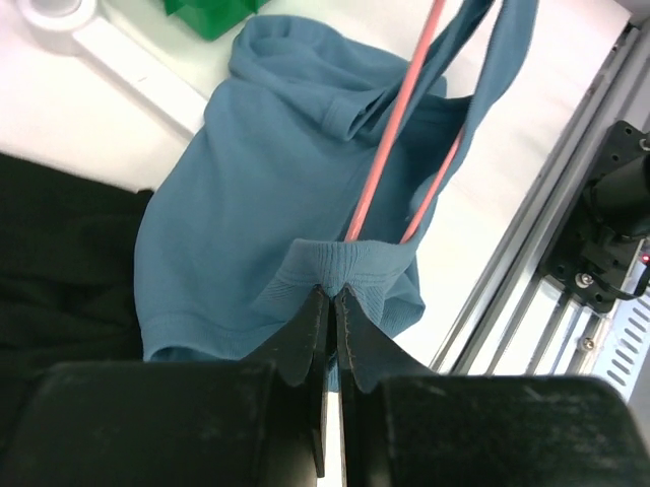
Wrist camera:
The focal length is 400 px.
The distance separating the surface at <570, 64> and the surface at <501, 233> is roughly 8.9 inches.
The Euclidean distance from the surface at <518, 277> to the surface at <35, 297> measures 13.8 inches.
The surface at <501, 233> has a depth from the camera of 13.8 inches.
As for the surface at <570, 64> and the surface at <35, 297>, the farther away is the surface at <570, 64>.
